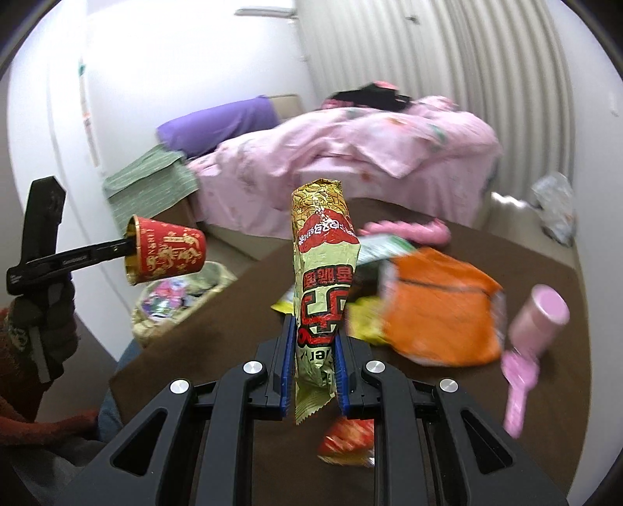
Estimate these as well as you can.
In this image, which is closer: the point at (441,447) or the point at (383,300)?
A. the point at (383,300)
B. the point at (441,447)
B
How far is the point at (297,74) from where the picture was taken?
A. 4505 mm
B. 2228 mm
B
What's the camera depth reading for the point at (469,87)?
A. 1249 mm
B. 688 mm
A
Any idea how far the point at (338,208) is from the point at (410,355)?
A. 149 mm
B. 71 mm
A
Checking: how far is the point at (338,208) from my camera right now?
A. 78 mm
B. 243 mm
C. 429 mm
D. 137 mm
D
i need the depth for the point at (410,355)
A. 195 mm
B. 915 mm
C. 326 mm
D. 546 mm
A
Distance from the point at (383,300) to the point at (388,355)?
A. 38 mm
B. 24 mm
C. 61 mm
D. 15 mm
C
